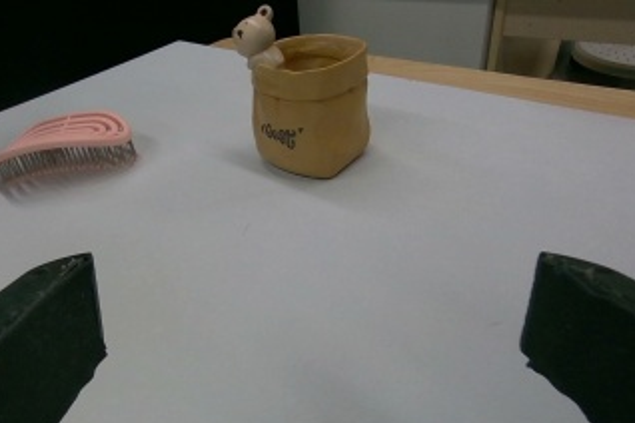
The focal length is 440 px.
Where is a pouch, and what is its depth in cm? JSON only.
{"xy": [308, 106], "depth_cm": 27.0}
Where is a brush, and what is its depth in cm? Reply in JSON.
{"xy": [48, 144], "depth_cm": 35.8}
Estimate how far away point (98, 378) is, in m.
0.203
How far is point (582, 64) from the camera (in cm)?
162.6
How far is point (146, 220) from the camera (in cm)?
30.1
